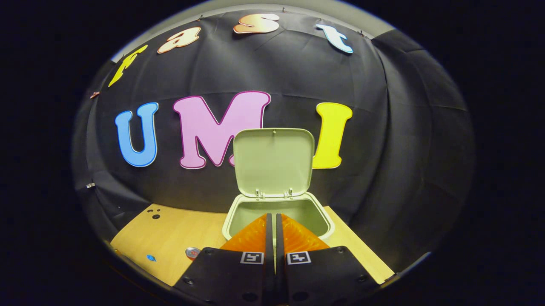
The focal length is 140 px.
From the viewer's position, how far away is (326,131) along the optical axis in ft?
1.583

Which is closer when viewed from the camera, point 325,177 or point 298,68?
point 298,68

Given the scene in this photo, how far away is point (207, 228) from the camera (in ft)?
1.663

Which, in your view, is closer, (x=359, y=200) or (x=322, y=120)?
(x=322, y=120)

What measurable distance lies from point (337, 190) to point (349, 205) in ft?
0.609

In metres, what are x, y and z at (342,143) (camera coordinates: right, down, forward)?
(0.290, -0.064, 0.511)

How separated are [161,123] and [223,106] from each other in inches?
10.76

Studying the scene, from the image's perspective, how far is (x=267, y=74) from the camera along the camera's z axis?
0.388 m

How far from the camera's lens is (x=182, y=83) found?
0.348 meters

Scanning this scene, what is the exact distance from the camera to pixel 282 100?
0.428 metres

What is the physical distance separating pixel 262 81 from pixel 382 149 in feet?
2.202

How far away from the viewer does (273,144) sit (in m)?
0.312

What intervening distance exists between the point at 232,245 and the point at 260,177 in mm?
251

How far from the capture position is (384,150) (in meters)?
0.533

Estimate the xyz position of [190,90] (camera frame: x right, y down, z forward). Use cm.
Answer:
(-28.8, -26.8, 36.7)

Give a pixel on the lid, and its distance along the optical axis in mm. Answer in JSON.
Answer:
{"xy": [273, 161], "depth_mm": 325}

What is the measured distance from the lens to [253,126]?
0.447 metres

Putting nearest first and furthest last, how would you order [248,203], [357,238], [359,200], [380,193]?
[248,203]
[357,238]
[380,193]
[359,200]
